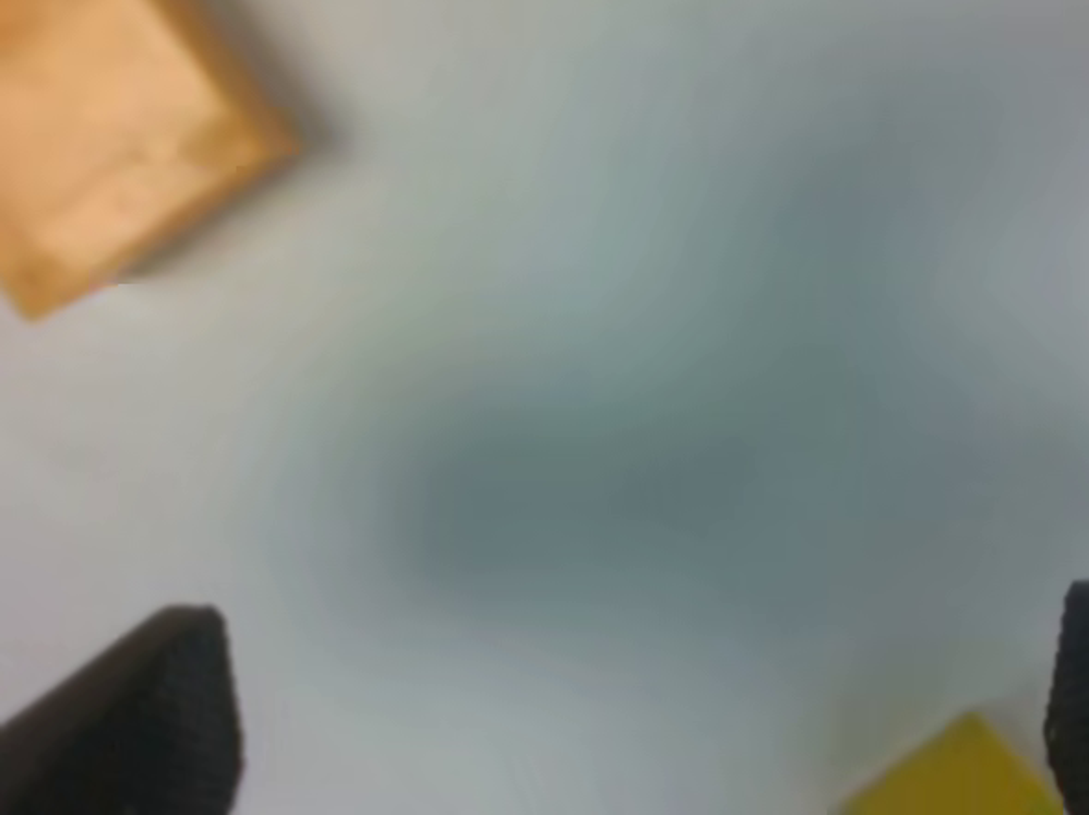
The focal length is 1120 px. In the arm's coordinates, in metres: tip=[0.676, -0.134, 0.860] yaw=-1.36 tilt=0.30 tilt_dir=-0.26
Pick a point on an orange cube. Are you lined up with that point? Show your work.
Orange cube: pixel (133, 122)
Where the gripper would land: (525, 469)
Error right in the image ≈ -0.060 m
Error up in the image ≈ 0.060 m
Image right, in the arm's axes = (cos(yaw), sin(yaw)) = (cos(-1.36), sin(-1.36)) = (0.209, -0.978)
Image up, in the arm's axes = (-sin(yaw), cos(yaw)) = (0.978, 0.209)
Move = error right · image right + error up · image up = -0.060 · (0.209, -0.978) + 0.060 · (0.978, 0.209) = (0.046, 0.071) m
Goal = tip + move = (0.676, -0.134) + (0.046, 0.071) = (0.722, -0.063) m
Distance to move = √(0.046² + 0.071²) = 0.085 m
Lined up (within 0.02 m)? 0.085 ≥ 0.02, so no
